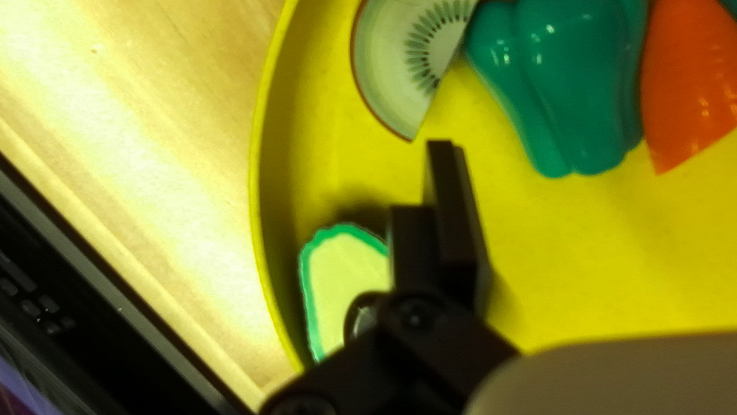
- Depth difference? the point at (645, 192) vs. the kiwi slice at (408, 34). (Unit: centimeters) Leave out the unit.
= 4.0
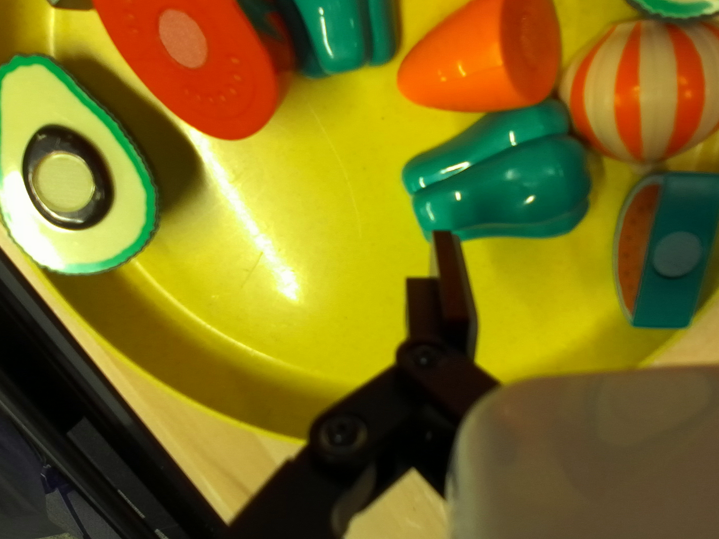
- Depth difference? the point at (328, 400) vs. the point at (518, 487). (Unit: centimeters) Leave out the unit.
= 15.3
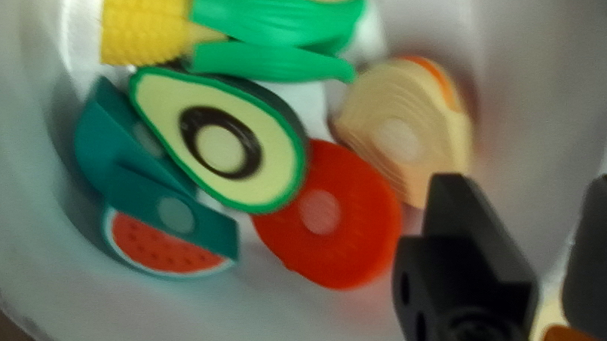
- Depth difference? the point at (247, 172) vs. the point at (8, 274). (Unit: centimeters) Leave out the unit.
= 3.8
